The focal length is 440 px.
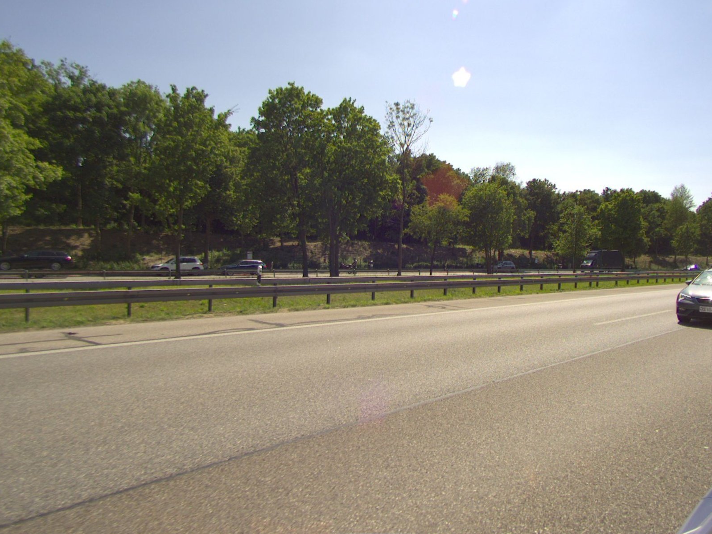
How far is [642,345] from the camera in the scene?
7.77 metres

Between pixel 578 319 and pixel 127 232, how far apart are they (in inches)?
2228

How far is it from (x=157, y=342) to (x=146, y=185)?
57.3ft

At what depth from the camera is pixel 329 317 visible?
11703 mm

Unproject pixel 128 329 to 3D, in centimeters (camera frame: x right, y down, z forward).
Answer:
(-476, 126, 953)

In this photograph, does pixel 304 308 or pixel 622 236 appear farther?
pixel 622 236

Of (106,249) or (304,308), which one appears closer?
(304,308)

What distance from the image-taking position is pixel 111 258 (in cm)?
4753

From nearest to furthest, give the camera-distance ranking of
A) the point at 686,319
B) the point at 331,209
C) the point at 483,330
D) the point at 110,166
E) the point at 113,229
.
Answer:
the point at 483,330
the point at 686,319
the point at 331,209
the point at 110,166
the point at 113,229

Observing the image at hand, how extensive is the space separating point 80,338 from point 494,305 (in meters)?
11.7

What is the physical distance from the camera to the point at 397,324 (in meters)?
10.4

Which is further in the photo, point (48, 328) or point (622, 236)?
point (622, 236)

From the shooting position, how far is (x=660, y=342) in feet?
26.4

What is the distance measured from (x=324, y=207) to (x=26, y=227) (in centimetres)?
3929

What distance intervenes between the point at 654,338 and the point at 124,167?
50.2 meters

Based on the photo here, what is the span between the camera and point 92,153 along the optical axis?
41.0 meters

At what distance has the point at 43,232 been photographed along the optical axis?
4894 centimetres

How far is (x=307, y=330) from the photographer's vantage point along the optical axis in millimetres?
9268

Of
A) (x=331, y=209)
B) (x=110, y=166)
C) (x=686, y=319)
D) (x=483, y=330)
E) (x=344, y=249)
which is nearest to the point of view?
(x=483, y=330)

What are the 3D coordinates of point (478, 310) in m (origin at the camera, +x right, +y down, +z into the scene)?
(3.76, 1.28, 13.41)

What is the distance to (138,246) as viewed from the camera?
54538mm

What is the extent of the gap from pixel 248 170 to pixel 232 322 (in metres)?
21.4

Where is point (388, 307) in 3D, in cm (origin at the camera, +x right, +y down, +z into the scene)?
(107, 125, 1415)
